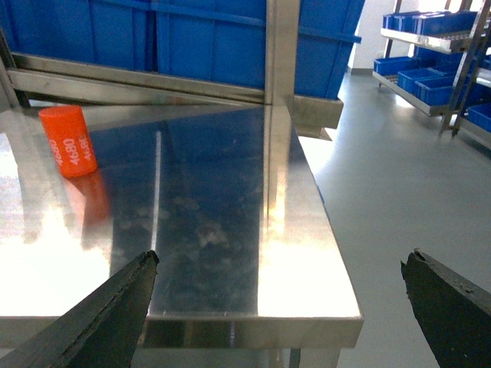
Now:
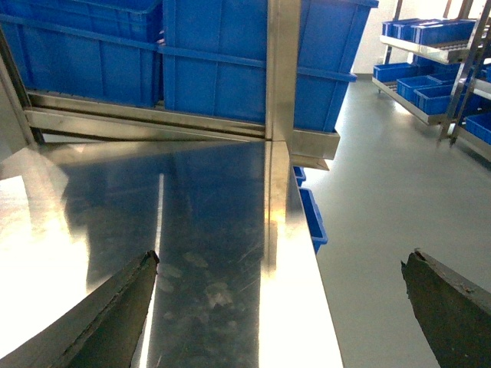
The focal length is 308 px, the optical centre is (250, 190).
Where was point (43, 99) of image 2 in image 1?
[28, 60]
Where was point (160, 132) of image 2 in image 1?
[154, 95]
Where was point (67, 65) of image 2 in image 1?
[54, 26]
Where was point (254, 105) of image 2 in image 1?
[253, 68]
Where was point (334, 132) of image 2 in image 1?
[337, 99]
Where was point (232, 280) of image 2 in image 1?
[227, 221]
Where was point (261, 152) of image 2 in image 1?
[260, 115]
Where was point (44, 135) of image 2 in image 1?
[29, 100]
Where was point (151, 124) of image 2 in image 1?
[144, 88]
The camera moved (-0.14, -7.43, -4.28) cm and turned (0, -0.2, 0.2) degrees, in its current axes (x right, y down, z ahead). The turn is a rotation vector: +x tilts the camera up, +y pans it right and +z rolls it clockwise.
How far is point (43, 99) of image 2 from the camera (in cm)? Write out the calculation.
Same point in image 1: (28, 60)
Lens distortion: small
Corrected for the turn = (28, 60) rotated by (0, 0.2, -0.2) degrees = (29, 61)
Shift in y = 61 - 99 = -38 px
Pixels from centre = 61 - 190 = -129 px
Depth = (focal length * move down - pixels from centre * move ahead) / shift = (308 * (-7.43) - (-129) * (-4.28)) / (-38) = (-2288.44 - 552.12) / (-38) = -2840.56 / (-38) = 74.8 cm
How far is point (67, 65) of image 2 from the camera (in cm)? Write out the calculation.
Same point in image 1: (54, 26)
Lens distortion: small
Corrected for the turn = (54, 26) rotated by (0, 0.2, -0.2) degrees = (55, 27)
Shift in y = 27 - 65 = -38 px
Pixels from centre = 27 - 190 = -163 px
Depth = (focal length * move down - pixels from centre * move ahead) / shift = (308 * (-7.43) - (-163) * (-4.28)) / (-38) = (-2288.44 - 697.64) / (-38) = -2986.08 / (-38) = 78.6 cm
